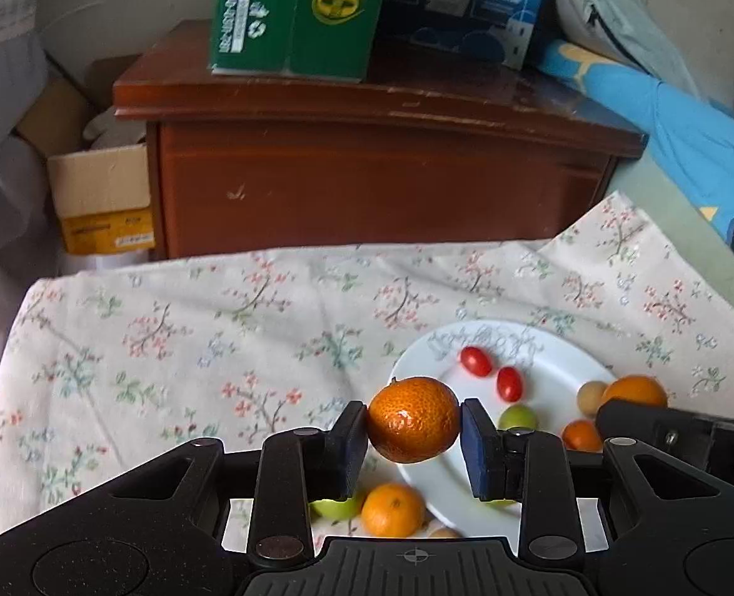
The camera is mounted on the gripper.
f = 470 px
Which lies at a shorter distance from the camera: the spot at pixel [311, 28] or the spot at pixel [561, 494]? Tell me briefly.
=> Should be the spot at pixel [561, 494].
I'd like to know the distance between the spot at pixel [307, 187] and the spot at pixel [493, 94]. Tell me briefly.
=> approx 182 millimeters
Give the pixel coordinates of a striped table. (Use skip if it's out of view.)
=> skip
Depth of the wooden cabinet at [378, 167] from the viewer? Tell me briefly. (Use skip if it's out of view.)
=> It's roughly 383 millimeters from the lens.
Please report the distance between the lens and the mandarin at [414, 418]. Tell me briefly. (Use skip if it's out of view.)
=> 139 millimeters, roughly.
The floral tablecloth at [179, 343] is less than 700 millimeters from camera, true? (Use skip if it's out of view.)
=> yes
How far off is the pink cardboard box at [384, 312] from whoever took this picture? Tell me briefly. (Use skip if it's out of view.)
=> skip
